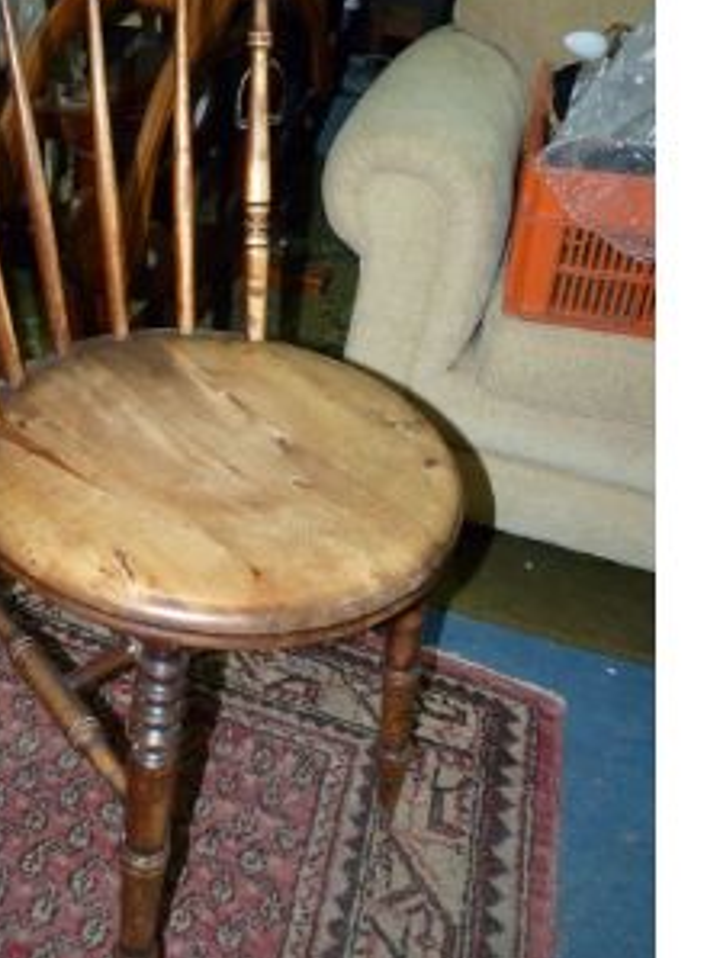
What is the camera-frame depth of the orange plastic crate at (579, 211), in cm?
161.3
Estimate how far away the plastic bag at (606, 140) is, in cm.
153.3
